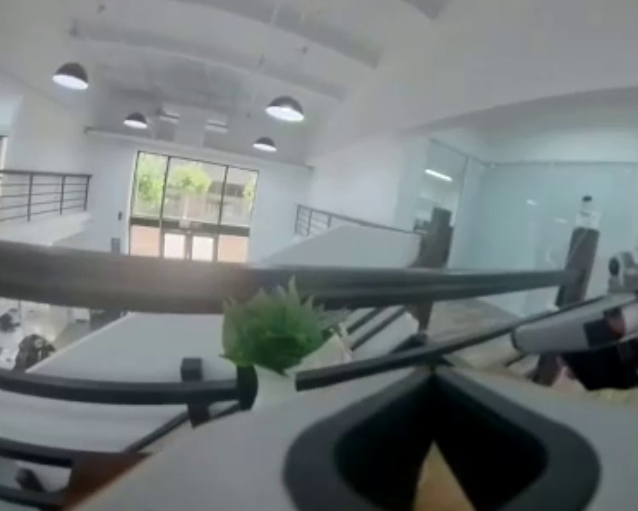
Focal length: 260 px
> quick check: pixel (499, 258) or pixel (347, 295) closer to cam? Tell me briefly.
Pixel (347, 295) is in front.
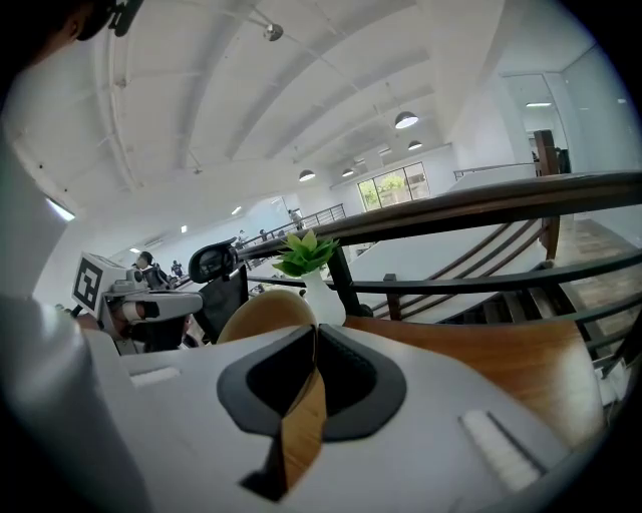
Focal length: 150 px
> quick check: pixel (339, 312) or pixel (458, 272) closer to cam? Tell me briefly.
Pixel (339, 312) is in front.
